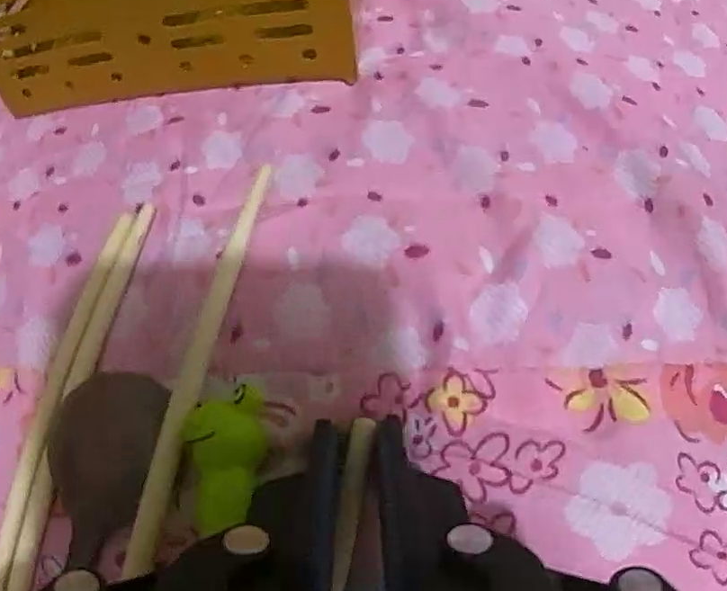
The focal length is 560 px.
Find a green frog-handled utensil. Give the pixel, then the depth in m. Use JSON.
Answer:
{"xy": [226, 445], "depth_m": 0.116}

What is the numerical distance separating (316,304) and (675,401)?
0.316ft

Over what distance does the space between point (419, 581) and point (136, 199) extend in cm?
14.2

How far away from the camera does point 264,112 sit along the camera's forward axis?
0.18m

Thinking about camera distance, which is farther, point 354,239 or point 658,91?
point 658,91

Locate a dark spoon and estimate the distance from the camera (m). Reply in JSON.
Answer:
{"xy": [109, 445], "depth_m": 0.126}

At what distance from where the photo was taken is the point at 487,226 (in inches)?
5.92

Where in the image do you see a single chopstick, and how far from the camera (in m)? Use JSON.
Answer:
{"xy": [208, 346], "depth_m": 0.138}

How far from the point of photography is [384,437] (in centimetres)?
10.9

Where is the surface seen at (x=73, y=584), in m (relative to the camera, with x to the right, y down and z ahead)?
(-0.039, 0.039, 0.060)

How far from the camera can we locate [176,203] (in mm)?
162

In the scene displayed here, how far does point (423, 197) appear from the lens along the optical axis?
15.6 cm

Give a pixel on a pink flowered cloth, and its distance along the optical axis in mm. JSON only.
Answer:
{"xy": [622, 166], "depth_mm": 157}

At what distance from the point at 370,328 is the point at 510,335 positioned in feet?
0.12

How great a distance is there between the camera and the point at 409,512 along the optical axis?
0.270 feet

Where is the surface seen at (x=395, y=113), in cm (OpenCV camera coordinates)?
(1.0, -5.9, 17.2)

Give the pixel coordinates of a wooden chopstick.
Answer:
[343, 535]

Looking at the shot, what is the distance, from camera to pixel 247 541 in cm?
7.1

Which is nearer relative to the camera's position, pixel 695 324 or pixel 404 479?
pixel 404 479

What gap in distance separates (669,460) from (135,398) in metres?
0.14

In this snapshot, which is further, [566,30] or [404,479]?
[566,30]

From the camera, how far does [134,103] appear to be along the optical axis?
187mm
